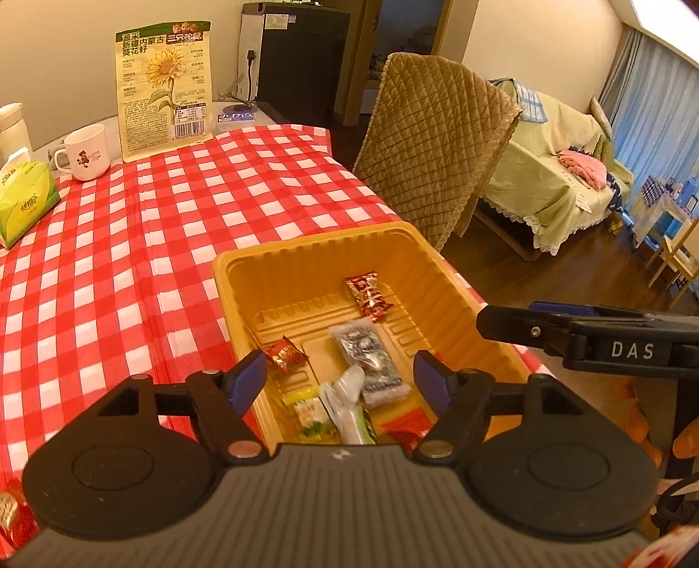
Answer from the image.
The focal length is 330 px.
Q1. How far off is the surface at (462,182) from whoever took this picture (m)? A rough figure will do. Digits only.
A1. 0.78

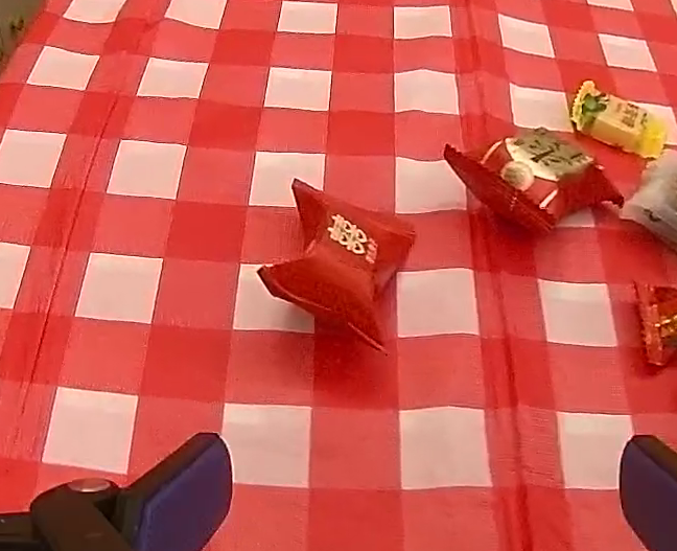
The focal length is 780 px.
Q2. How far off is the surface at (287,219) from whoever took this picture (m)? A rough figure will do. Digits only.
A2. 0.30

